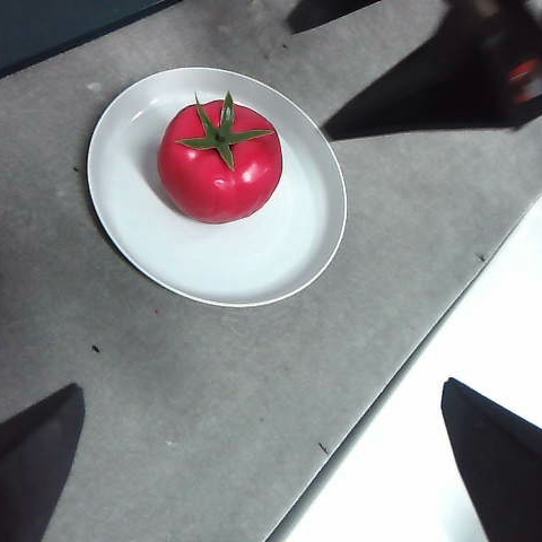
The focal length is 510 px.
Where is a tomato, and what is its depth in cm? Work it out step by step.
Position in the image: (220, 162)
Opposite edges: (175, 116), (263, 204)
Size in the image = √((263 - 175)² + (204 - 116)²) = 124 px
Physical size ≈ 7.6 cm
Distance = focal length · physical size / size in the image = 510 · 7.6 / 124 = 31.3 cm
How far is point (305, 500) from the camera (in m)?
0.322
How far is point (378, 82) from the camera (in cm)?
23.1
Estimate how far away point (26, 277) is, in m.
0.310
